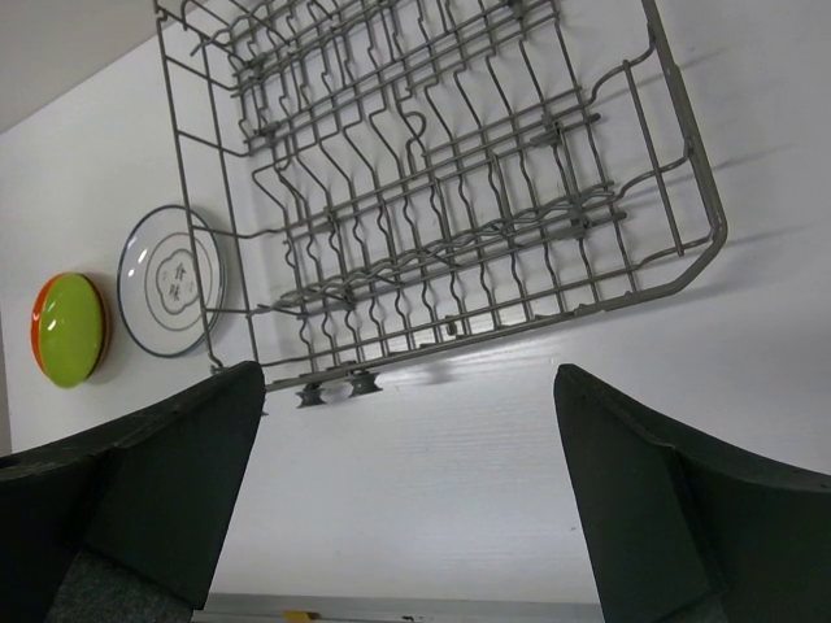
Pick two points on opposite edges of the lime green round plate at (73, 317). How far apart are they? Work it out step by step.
Actual size: about 15.0 cm
Opposite edges: (71, 273), (71, 386)
Size in pixels = 386 - 273 = 113 px
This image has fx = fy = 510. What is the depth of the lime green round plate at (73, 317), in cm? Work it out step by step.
Depth = focal length * actual size / size in pixels = 510 * 15.0 / 113 = 67.7 cm
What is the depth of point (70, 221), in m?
0.716
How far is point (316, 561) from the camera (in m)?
0.523
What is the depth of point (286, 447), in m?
0.542
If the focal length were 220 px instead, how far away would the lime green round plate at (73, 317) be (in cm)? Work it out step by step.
Depth = focal length * actual size / size in pixels = 220 * 15.0 / 113 = 29.2 cm
